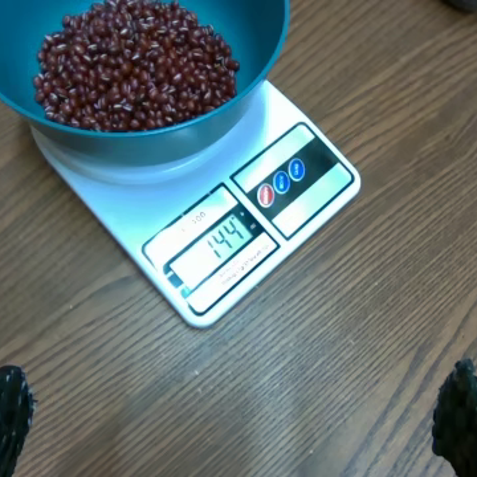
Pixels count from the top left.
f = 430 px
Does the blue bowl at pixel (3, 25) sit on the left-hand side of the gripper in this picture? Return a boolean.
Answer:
true
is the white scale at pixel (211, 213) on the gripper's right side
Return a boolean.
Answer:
false
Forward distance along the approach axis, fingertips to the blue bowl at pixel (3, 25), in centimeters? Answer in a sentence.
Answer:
The blue bowl at pixel (3, 25) lies ahead of the gripper tips, along the gripper axis, by 20 centimeters.
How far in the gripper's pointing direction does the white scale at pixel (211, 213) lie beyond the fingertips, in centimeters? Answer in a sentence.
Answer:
The along-axis distance from the fingertips to the white scale at pixel (211, 213) works out to 18 centimeters.
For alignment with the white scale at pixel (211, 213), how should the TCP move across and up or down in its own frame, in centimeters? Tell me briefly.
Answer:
Go 2 centimeters to the left and 3 centimeters down.
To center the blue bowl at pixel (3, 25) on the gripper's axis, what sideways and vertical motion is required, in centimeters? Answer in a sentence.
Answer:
It's 13 centimeters to the left and 8 centimeters up in the gripper's frame.
